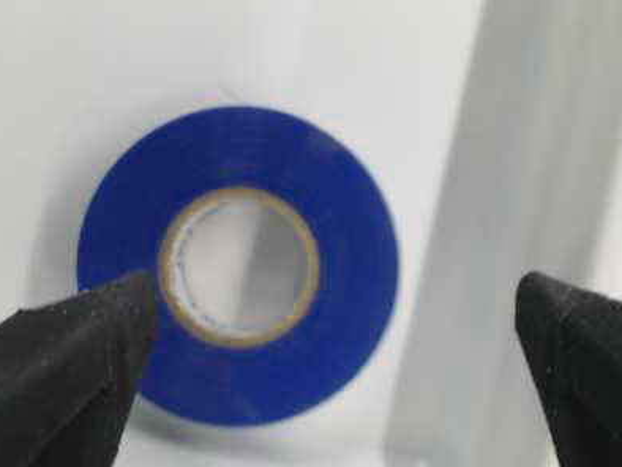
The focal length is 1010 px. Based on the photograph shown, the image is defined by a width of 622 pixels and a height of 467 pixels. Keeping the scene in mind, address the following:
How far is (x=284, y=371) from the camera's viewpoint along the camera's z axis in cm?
23.4

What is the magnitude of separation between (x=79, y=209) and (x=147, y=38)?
0.046 meters

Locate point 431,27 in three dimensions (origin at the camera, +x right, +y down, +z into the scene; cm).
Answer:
(3.0, -5.1, 25.3)

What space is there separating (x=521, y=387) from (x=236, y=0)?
0.117 metres

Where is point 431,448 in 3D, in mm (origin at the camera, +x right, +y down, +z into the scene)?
(30, 53, 250)

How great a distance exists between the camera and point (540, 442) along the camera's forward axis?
21.5 centimetres

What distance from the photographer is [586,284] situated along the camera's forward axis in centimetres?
21.1

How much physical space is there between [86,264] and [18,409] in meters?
0.129

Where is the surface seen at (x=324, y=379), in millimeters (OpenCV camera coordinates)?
(3, 34, 234)

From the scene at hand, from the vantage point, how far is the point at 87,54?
0.253 meters

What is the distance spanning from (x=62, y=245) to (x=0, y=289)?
0.75 inches

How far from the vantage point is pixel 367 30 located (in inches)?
9.95

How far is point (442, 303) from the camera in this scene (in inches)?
9.92

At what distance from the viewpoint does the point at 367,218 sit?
0.235m

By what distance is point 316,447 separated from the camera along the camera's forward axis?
0.822ft

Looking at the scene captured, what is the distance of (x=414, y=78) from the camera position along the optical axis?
25.2 cm

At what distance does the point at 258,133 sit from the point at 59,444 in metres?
0.112

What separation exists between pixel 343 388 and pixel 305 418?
0.039 ft
